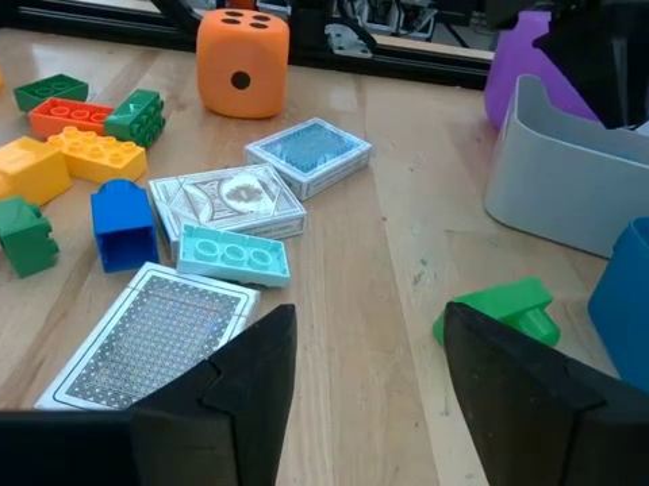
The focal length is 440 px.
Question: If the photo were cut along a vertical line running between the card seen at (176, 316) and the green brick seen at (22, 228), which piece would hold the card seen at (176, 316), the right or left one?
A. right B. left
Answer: A

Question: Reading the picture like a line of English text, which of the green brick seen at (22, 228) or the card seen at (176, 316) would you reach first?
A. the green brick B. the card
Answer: A

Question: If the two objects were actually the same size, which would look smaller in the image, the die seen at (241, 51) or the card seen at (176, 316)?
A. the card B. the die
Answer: B

